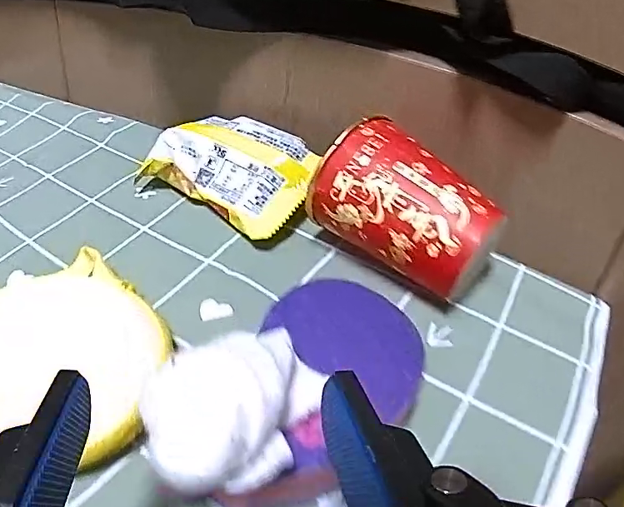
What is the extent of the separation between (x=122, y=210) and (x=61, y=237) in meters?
0.04

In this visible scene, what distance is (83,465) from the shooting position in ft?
0.54

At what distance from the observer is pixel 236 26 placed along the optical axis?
0.937 ft

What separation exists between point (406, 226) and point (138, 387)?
134 millimetres

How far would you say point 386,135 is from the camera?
24.7 centimetres

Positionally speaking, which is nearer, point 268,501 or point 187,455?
point 187,455

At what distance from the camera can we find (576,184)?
24.7 centimetres

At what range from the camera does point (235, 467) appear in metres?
0.14

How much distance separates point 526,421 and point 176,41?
1.025 feet

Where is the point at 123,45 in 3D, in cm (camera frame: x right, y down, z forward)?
(-13.7, -15.9, 34.6)

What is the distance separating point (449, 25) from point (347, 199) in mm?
107

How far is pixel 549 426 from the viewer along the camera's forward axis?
0.20 metres

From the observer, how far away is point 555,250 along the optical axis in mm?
272

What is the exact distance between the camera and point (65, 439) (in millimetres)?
89

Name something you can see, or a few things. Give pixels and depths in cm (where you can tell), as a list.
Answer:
- red paper cup [410, 209]: 23.0 cm
- purple-topped pink box [351, 344]: 19.3 cm
- round yellow lid [49, 360]
- crumpled white tissue [216, 427]: 13.5 cm
- yellow snack wrapper [232, 177]: 28.8 cm

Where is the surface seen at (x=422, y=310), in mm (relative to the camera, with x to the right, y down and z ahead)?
(56, 28, 252)

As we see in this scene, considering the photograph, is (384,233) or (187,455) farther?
(384,233)

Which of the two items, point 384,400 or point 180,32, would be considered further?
point 180,32
